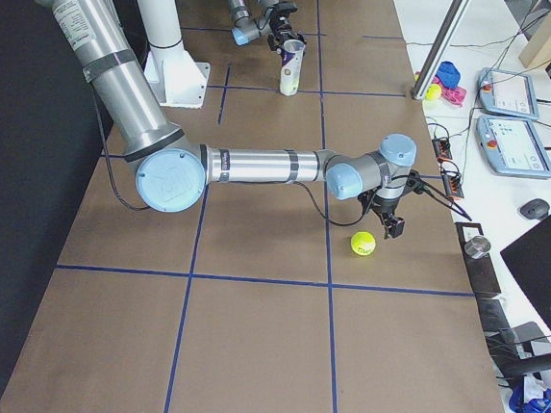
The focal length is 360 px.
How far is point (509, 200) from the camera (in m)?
1.285
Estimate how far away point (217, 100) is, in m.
1.439
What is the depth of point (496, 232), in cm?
121.5
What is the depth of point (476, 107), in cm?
156.1
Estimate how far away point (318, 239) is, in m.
1.088
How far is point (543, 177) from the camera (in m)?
1.337
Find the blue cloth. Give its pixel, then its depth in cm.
(447, 72), 167.9 cm
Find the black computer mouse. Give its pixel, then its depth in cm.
(535, 209), 123.3 cm
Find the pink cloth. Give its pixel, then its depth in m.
(457, 95), 1.579 m
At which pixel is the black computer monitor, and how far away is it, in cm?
(538, 259), 88.1 cm
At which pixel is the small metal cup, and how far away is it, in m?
(476, 246), 1.083 m
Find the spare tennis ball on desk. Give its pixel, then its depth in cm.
(434, 92), 154.8 cm
